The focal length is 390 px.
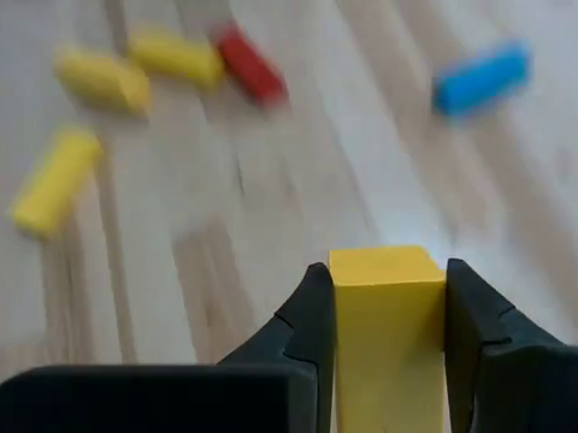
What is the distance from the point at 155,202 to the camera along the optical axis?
0.941ft

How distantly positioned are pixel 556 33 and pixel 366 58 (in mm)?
163

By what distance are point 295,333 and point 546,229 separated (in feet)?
0.810

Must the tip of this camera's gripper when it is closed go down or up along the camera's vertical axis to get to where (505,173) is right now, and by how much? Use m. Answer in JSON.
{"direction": "up", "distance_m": 0.050}

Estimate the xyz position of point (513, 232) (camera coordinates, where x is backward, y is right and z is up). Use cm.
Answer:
(-24.8, 15.0, -1.1)

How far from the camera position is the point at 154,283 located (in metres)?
0.264

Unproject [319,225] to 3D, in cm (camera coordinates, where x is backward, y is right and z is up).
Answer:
(-26.6, 2.2, -0.6)

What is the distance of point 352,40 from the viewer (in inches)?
12.75

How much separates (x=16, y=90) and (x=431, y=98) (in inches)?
13.16

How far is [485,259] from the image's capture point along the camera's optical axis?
243mm

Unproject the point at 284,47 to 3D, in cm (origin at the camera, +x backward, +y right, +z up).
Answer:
(-32.8, -0.3, 14.1)

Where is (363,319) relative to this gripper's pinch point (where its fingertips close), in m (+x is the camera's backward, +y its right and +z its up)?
(0.013, -0.003, -0.006)

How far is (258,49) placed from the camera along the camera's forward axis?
1.086 ft

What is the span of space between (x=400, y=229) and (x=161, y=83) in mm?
222

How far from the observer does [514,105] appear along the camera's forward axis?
0.284 m

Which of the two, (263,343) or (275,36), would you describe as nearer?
(263,343)

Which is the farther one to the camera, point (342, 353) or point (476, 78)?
point (476, 78)

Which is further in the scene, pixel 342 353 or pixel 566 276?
pixel 566 276

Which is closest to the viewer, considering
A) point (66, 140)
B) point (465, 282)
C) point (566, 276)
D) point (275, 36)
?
point (465, 282)

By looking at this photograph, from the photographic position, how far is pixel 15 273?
0.278m

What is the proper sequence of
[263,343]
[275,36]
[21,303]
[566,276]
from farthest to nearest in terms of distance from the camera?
[275,36]
[21,303]
[566,276]
[263,343]

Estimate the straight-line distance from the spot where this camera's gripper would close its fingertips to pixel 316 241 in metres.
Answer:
0.155

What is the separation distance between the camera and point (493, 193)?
0.852 feet

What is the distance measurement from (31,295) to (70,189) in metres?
0.074

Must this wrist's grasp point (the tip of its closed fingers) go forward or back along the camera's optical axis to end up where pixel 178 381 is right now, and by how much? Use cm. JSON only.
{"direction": "back", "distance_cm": 7.1}

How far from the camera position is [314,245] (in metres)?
0.261

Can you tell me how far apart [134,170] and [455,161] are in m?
0.235
